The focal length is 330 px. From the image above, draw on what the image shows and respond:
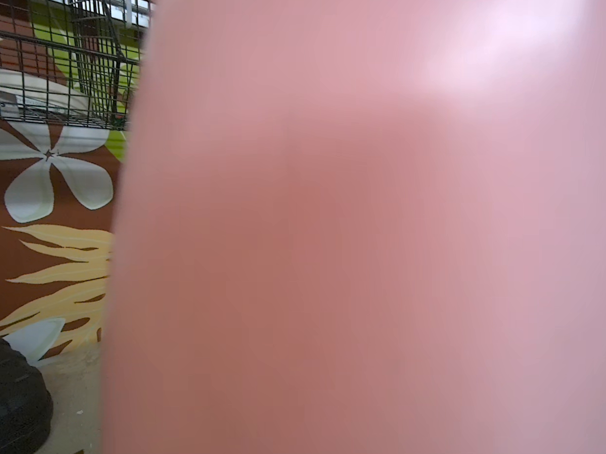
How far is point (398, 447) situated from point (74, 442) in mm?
387

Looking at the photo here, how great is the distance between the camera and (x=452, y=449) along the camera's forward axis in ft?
0.202

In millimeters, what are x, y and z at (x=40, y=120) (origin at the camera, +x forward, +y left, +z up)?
(277, 200, 75)

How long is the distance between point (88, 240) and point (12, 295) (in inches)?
3.72

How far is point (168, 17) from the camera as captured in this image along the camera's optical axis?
75 millimetres

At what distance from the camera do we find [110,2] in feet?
1.221

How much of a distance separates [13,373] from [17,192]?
186mm

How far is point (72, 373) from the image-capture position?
0.409 meters

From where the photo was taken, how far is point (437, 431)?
62 millimetres

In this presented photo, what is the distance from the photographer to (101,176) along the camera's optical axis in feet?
1.457

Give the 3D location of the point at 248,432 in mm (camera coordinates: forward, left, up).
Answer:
(67, 11, -40)

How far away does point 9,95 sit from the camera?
25.4cm

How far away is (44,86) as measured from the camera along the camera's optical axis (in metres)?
0.263

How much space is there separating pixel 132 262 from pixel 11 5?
0.404m

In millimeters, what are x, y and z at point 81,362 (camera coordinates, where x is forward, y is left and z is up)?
(426, 271, -158)

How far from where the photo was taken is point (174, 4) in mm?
75

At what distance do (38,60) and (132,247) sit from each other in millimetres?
414
